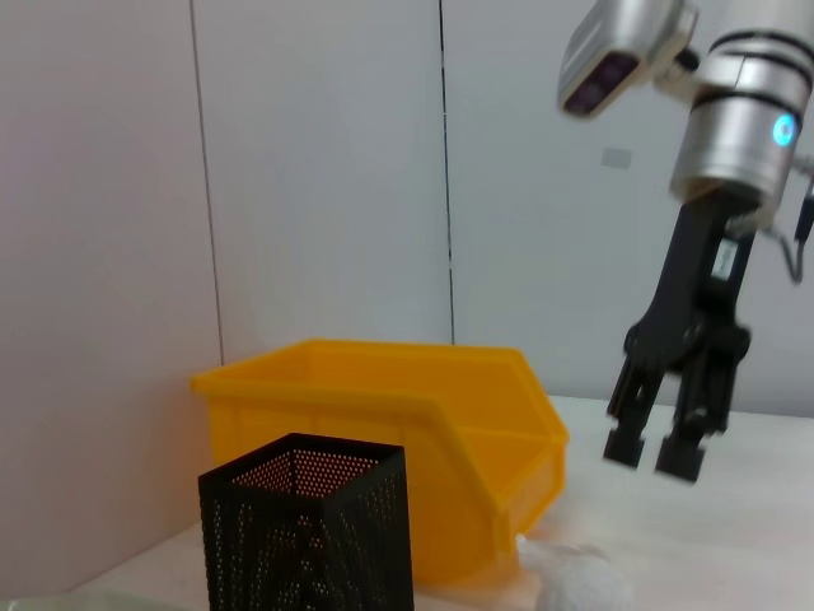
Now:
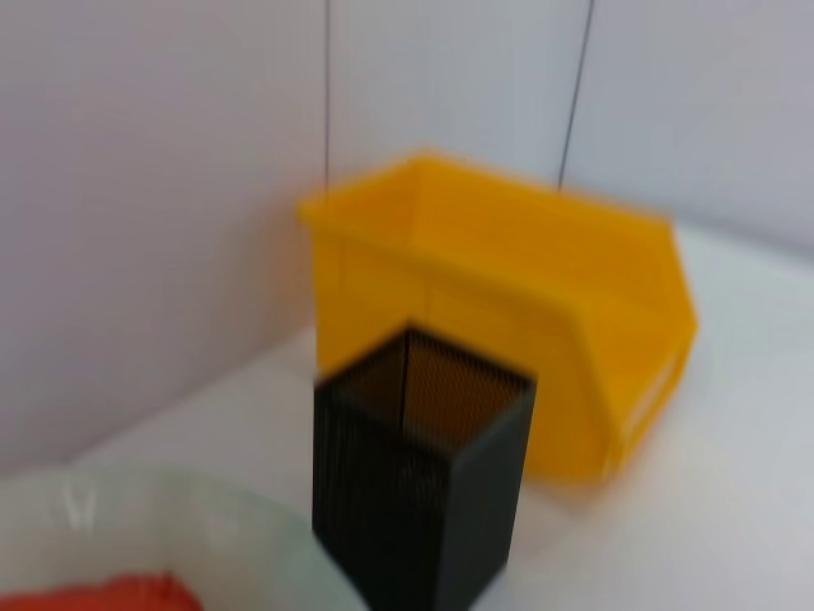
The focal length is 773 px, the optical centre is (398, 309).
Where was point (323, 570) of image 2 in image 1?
out of view
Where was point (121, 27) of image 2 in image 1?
[33, 256]
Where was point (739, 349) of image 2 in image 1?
[621, 493]
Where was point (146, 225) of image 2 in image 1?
[53, 429]
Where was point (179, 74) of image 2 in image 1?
[84, 296]
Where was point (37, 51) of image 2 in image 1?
out of view
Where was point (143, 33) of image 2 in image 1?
[51, 262]
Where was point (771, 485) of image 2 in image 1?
[662, 587]
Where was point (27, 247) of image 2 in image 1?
out of view
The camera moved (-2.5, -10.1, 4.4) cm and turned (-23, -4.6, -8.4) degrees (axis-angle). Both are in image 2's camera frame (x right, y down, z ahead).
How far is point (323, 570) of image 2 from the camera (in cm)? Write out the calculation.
Same point in image 1: out of view, so can't triangulate
Estimated depth ≈ 30.9 cm
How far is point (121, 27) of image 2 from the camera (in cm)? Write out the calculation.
Same point in image 1: (33, 256)
Lens distortion: small
Without the rotation = (33, 256) rotated by (23, 4.6, 8.4) degrees = (102, -131)
Disparity in y = -131 − 27 = -158 px
Pixels from centre = -131 − 309 = -440 px
Depth = (focal length × move down − pixels from centre × move ahead) / disparity = (773 × (-10.1) − (-440) × 4.4) / (-158) = (-7807.3 − (-1936)) / (-158) = -5871.3 / (-158) = 37.2 cm
